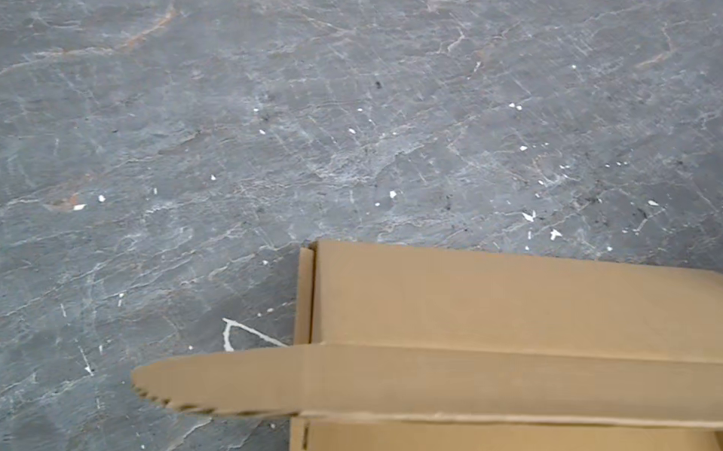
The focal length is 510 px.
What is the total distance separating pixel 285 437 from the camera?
0.279m

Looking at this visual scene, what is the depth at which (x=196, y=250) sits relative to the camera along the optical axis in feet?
1.127

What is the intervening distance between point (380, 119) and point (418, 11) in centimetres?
16.7

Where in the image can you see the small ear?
(181, 385)

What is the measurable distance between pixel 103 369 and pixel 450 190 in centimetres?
26.5

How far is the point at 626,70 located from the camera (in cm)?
54.3

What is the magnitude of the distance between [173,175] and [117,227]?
0.053 meters

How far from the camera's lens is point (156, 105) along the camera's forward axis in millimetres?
416

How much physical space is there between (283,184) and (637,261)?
282mm

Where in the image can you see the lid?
[539,310]

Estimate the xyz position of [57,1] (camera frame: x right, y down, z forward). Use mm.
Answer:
(-255, -175, 471)

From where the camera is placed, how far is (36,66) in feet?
1.388

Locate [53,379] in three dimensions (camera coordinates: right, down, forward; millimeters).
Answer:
(-167, 80, 285)

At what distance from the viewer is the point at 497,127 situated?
0.458 m

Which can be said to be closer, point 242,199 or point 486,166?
point 242,199

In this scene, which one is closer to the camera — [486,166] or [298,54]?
[486,166]

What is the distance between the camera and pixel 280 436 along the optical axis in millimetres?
279

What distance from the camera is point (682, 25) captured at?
0.620 m
